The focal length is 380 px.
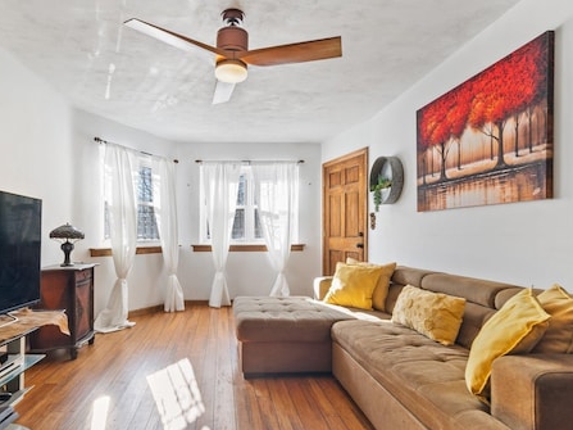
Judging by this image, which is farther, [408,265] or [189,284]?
[189,284]

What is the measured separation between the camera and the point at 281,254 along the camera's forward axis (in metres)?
5.54

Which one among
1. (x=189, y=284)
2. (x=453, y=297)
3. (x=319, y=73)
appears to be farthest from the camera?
(x=189, y=284)

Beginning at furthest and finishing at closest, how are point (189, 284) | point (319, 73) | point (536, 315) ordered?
point (189, 284)
point (319, 73)
point (536, 315)

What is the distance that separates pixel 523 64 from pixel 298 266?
391 centimetres

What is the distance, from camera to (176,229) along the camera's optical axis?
513cm

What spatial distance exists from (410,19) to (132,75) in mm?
2149

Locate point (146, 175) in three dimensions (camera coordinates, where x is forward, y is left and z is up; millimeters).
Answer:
(4965, 1925, 543)

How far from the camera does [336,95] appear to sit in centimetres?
384

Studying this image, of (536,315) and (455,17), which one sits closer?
(536,315)

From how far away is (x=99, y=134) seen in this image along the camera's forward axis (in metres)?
4.18

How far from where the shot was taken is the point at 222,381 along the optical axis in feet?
8.76

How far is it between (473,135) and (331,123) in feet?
7.37

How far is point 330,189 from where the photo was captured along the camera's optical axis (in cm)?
559

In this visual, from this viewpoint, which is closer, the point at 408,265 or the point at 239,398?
the point at 239,398

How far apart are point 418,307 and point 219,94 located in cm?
204

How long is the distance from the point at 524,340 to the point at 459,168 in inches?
65.8

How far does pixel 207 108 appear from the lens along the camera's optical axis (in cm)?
404

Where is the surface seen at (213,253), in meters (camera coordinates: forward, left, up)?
(5.35, 1.08, -0.56)

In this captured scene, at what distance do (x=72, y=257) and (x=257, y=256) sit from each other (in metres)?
2.67

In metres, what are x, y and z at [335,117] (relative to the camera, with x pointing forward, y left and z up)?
(4.57, -0.54, 1.13)

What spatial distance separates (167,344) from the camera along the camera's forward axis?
350 cm

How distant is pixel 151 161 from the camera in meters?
5.00
